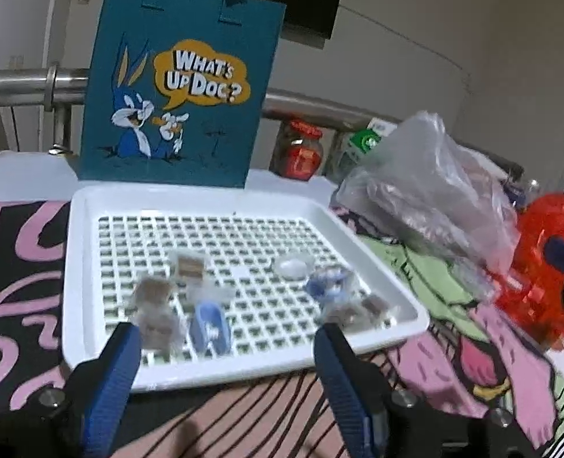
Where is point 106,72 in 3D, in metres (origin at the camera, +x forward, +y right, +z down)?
(0.387, -0.222, -0.208)

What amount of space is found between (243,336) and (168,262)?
0.352 feet

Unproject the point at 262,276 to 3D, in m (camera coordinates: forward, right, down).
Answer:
(0.348, -0.019, 0.047)

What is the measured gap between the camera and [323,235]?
0.46 meters

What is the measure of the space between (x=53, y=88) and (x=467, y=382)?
2.163 ft

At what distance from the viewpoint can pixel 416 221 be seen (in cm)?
53.0

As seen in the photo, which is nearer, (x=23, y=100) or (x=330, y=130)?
(x=23, y=100)

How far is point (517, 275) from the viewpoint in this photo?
0.47 meters

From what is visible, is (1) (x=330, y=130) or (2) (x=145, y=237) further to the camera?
(1) (x=330, y=130)

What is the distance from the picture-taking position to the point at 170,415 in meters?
0.20

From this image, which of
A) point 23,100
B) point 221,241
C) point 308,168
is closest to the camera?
point 221,241

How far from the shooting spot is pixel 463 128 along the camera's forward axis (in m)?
2.49

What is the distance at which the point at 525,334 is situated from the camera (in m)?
0.41

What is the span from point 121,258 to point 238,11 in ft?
1.23

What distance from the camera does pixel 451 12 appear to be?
1.95 m

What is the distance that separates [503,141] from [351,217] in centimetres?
229.9

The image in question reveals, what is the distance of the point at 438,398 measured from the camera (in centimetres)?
27.9

